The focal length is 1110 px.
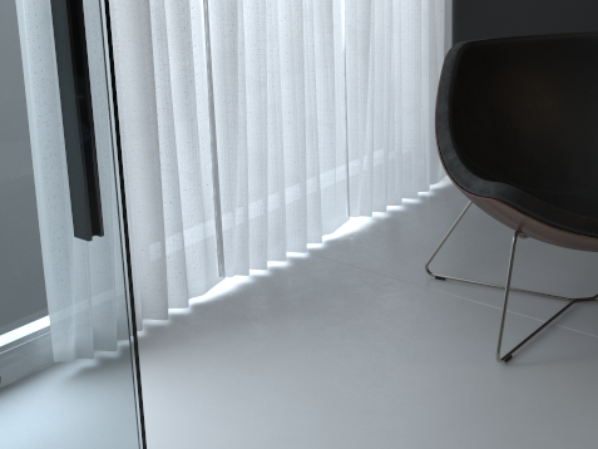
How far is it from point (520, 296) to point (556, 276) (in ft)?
0.61

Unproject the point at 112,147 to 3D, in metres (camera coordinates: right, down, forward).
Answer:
(-0.23, -0.09, 1.33)

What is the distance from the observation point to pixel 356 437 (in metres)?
2.51

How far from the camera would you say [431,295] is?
3.20 m

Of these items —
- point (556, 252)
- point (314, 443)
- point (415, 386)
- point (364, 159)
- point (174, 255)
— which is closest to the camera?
point (314, 443)

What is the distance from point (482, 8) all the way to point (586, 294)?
1.17 metres

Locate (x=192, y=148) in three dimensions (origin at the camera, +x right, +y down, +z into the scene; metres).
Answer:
(-0.29, -0.21, 3.03)

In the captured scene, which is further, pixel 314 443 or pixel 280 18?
pixel 280 18

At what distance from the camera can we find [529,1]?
3718 millimetres

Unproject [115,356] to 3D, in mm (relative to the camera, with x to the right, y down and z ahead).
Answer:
(-233, 167, 1412)

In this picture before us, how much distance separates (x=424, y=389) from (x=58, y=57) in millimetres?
1675

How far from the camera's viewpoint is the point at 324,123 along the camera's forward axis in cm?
348

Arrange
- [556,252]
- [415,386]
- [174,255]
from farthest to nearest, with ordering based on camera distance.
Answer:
[556,252]
[174,255]
[415,386]

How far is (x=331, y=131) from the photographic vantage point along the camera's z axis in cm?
349

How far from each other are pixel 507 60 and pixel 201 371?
126 centimetres

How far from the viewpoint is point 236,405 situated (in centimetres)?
266

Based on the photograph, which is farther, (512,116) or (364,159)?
(364,159)

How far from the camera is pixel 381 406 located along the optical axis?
2.63m

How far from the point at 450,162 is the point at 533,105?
46 cm

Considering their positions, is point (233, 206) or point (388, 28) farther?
point (388, 28)

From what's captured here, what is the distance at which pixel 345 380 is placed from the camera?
9.04 feet

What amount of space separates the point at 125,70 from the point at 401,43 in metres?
1.23

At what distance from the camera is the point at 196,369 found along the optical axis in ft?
9.29
